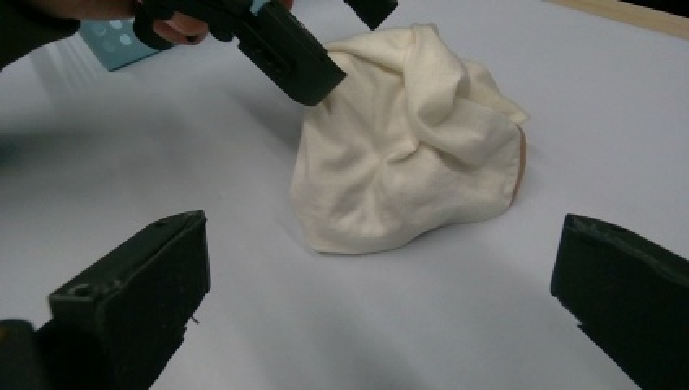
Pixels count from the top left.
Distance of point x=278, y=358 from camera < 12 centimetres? No
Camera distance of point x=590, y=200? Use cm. Approximately 20 centimetres
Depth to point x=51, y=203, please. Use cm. Approximately 23 centimetres
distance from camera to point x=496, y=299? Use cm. Approximately 17 centimetres
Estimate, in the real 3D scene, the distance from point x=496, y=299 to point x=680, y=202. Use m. Approximately 0.12 metres
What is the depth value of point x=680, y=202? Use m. Approximately 0.19 metres
